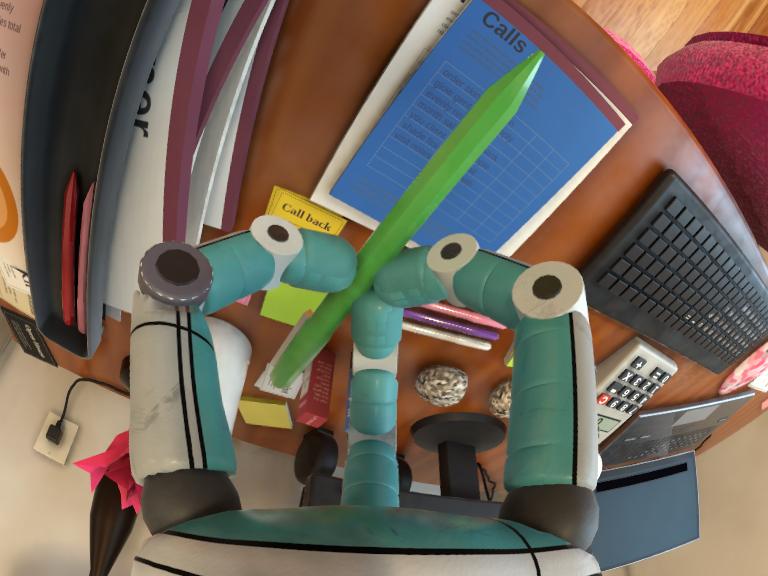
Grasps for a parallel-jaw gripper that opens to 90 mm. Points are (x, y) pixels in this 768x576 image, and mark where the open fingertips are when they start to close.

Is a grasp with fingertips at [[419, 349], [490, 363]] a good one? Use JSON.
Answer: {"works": false, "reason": "slips"}

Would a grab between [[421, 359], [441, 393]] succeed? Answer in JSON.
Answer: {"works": true}

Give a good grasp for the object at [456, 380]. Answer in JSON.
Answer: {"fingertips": [[405, 379], [475, 372]]}

